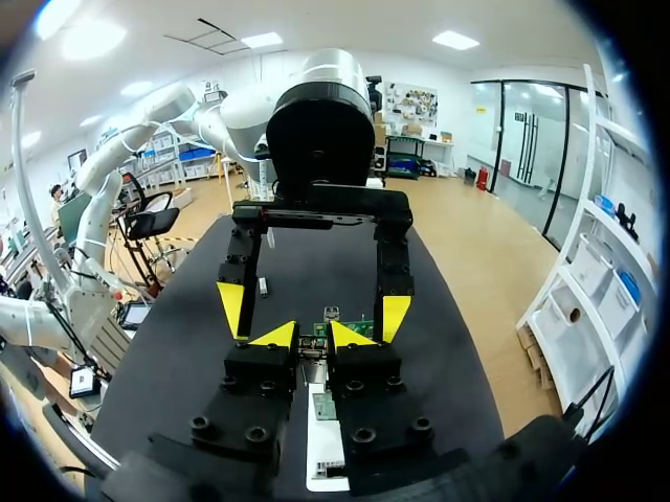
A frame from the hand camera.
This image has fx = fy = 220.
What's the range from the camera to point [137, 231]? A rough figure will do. 1.3m
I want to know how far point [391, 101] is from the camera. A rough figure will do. 3.2m
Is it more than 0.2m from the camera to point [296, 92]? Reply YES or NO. NO
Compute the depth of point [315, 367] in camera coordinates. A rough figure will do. 0.1m
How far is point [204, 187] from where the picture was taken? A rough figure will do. 3.6m
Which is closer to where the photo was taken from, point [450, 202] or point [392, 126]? point [450, 202]
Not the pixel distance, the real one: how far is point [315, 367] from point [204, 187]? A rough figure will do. 4.2m
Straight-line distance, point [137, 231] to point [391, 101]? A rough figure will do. 4.1m
